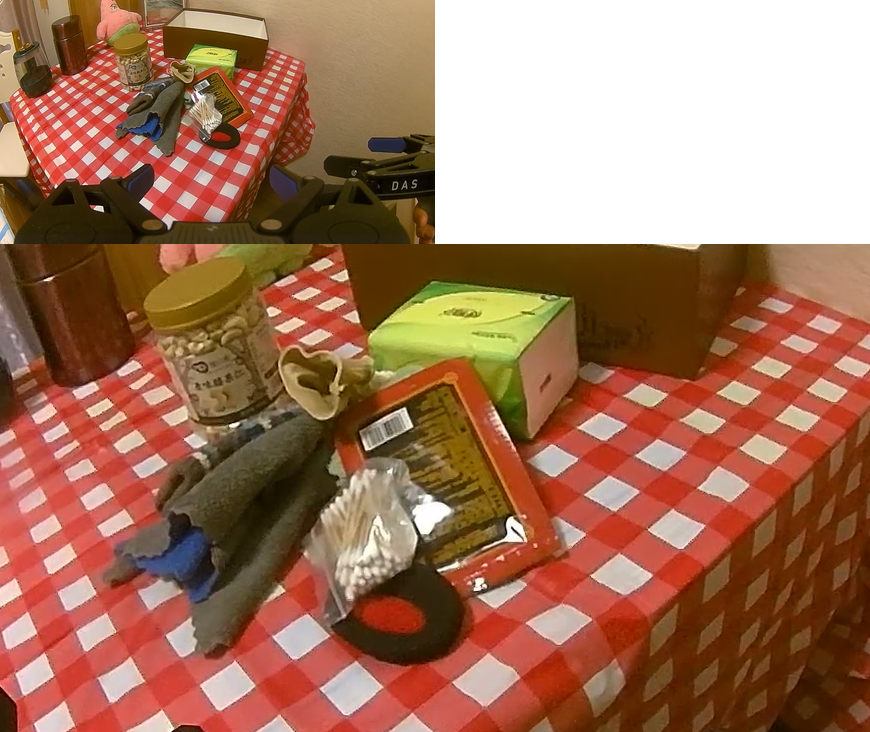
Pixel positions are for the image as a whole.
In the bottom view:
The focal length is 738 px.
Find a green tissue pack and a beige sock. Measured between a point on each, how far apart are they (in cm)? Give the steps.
Green tissue pack: at (473, 327), depth ≈ 51.2 cm
Beige sock: at (313, 383), depth ≈ 49.7 cm
Offset in the image plane ≈ 12.0 cm
Depth offset = 51.2 - 49.7 = 1.5 cm
Total distance = √(offset in the image plane² + depth offset²) = √(12.0² + 1.5²) = 12.1 cm
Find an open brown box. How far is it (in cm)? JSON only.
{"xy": [541, 253], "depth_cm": 55.6}
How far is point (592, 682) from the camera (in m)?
0.406
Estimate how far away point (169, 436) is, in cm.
63.3
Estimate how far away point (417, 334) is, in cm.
52.6
